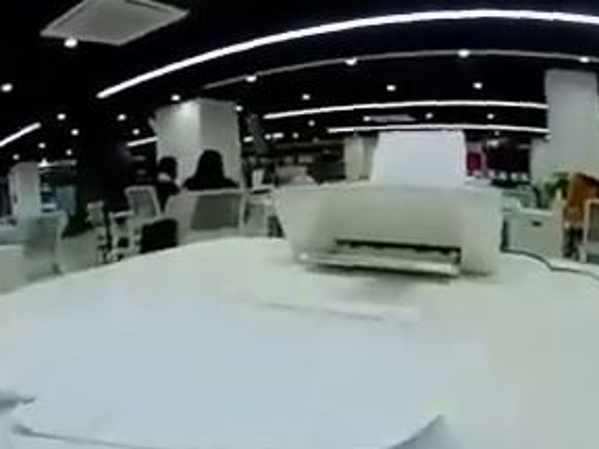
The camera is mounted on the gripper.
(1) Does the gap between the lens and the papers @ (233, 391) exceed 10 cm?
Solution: Yes.
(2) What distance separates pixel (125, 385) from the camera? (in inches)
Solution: Roughly 11.9 in from the viewpoint.
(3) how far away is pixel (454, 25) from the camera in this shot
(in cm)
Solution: 443.1 cm, roughly.
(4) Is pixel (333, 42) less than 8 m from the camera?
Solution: Yes.
